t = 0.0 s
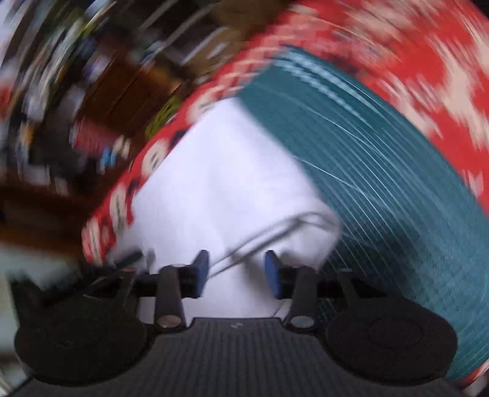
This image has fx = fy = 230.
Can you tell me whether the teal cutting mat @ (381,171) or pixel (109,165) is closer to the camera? the teal cutting mat @ (381,171)
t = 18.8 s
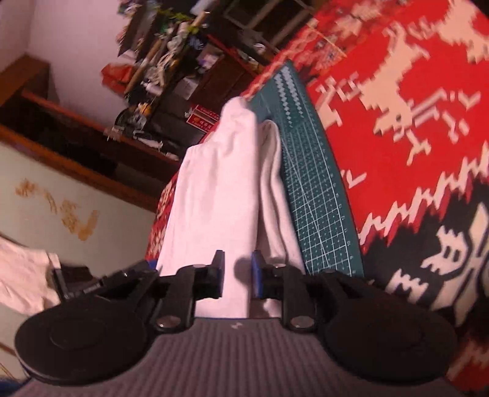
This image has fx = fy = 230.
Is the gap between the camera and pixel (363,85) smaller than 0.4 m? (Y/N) Y
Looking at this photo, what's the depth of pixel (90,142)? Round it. 2.31 m
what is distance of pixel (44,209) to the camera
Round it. 1.21 m
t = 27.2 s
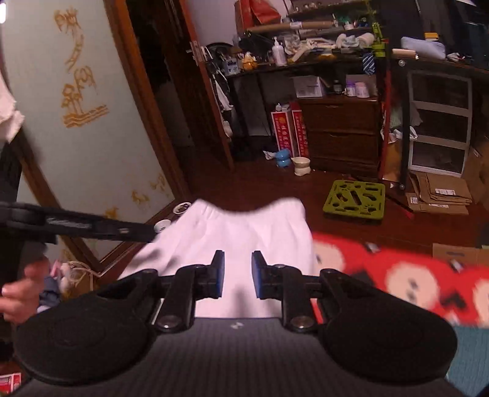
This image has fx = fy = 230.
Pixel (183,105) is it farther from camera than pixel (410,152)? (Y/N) Y
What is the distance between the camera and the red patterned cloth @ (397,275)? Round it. 0.20 m
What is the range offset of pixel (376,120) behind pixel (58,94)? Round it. 0.22 m
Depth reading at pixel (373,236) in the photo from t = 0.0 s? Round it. 0.17 m
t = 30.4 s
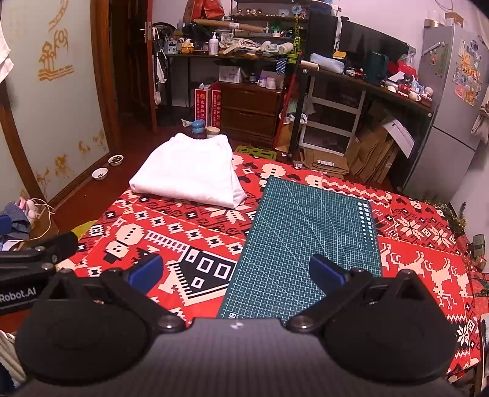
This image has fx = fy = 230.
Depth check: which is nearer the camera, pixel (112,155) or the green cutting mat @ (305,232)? the green cutting mat @ (305,232)
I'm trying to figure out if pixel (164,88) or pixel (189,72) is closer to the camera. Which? pixel (164,88)
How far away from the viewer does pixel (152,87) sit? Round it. 1.64 m
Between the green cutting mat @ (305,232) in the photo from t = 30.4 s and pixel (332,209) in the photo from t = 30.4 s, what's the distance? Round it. 0.13 m
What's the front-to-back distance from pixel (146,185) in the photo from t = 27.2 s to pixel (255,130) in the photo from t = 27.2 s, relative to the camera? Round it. 0.76 m
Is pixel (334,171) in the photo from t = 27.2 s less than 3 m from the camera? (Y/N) Y
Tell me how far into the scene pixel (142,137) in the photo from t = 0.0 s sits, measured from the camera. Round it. 1.48 m
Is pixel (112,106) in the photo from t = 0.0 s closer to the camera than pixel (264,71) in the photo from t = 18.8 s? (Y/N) N
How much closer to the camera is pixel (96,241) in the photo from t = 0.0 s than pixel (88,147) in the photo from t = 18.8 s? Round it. 1.92 m
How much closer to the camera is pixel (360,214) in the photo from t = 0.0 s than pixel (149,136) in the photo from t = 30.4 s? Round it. 1.71 m
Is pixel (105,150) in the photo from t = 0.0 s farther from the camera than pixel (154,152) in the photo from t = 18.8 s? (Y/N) N
